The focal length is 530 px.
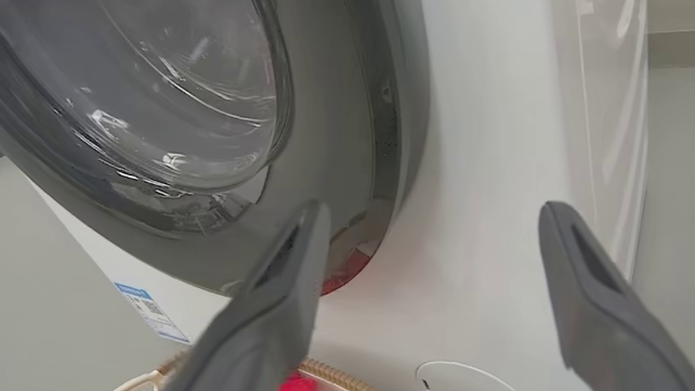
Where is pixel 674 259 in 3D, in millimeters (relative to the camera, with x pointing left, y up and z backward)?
(-410, -82, -623)

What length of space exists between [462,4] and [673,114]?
78.6 centimetres

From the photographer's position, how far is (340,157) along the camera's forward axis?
1.009ft

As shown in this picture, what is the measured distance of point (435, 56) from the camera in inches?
10.65

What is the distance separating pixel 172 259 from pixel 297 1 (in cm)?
32.5

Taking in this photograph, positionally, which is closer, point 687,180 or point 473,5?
point 473,5

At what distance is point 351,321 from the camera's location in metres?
0.492

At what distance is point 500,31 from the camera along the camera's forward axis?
244mm

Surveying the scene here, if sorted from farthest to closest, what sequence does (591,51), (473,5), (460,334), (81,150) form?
(81,150)
(460,334)
(591,51)
(473,5)

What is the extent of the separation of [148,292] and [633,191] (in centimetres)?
59.6

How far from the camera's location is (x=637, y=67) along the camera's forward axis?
1.707 feet

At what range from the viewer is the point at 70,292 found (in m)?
1.034

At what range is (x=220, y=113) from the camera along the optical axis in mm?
456

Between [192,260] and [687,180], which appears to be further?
[687,180]

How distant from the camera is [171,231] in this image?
501mm

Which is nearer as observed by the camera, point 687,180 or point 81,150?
point 81,150

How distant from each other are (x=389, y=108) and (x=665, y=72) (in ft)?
3.008

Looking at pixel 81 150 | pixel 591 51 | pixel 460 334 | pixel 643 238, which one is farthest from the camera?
pixel 643 238

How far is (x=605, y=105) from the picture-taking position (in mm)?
361

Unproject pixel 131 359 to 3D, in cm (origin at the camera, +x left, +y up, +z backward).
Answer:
(31.5, -24.0, -83.2)

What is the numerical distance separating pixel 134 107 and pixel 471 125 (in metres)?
0.337

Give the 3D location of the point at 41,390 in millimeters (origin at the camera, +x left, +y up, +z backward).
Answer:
(448, -287, -846)

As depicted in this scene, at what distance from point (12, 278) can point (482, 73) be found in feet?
3.884
